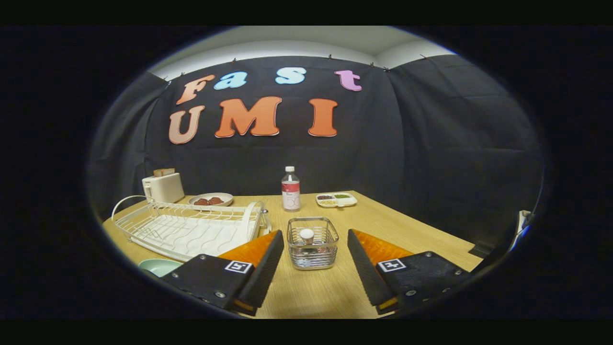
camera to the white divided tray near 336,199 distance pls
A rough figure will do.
61 cm
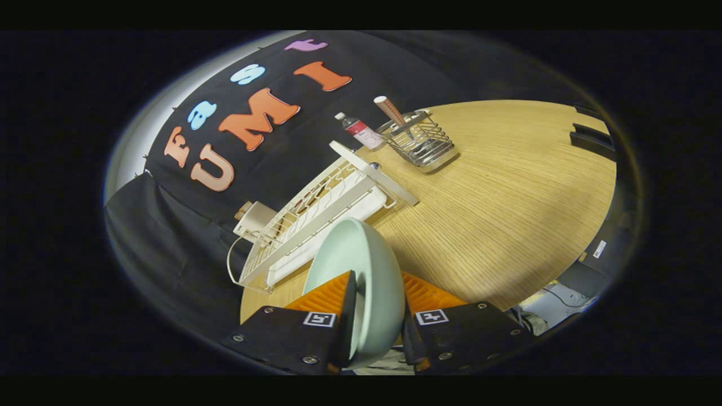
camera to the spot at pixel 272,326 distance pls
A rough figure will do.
6 cm
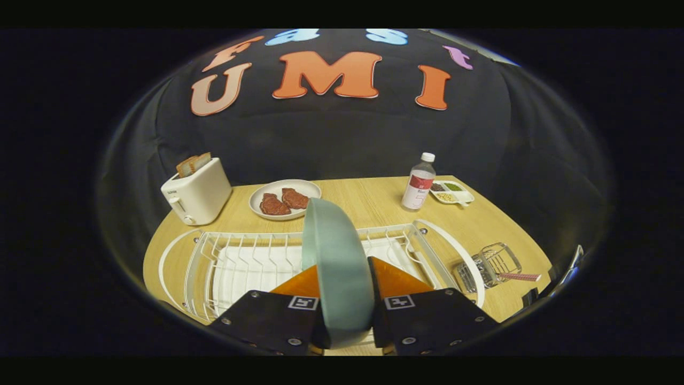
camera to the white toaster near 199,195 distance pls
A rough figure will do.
30 cm
